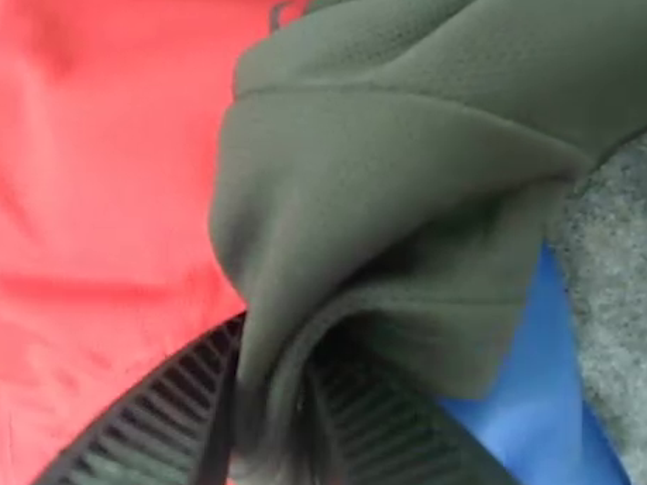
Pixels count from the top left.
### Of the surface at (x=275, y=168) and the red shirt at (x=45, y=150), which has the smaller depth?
surface at (x=275, y=168)

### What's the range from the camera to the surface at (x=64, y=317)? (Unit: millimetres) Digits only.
148

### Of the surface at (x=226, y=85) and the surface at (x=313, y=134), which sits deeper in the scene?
surface at (x=226, y=85)

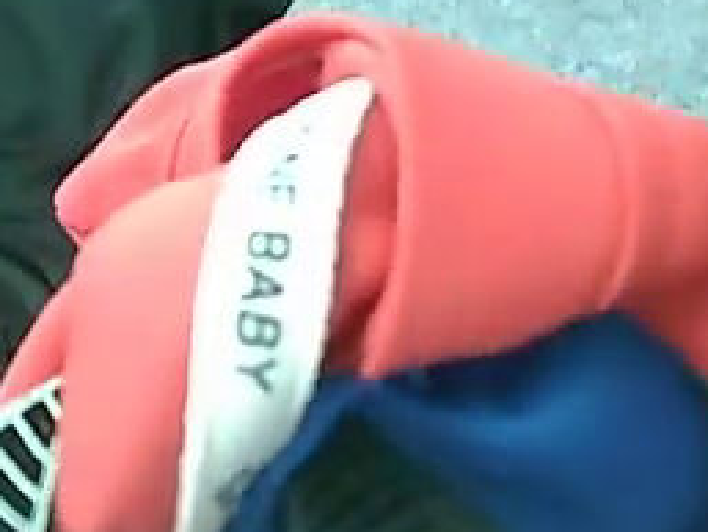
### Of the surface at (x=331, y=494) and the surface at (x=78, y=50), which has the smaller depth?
surface at (x=331, y=494)

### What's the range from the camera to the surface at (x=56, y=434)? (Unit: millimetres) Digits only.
114

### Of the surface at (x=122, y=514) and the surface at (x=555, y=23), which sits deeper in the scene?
surface at (x=555, y=23)

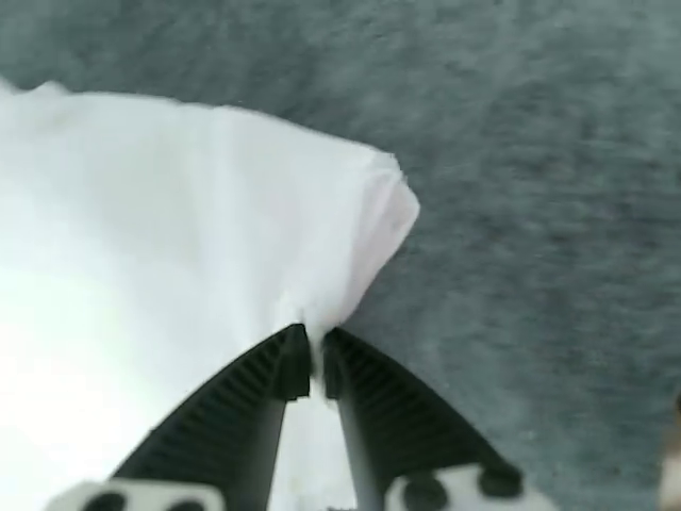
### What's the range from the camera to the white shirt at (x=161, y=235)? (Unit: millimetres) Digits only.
159

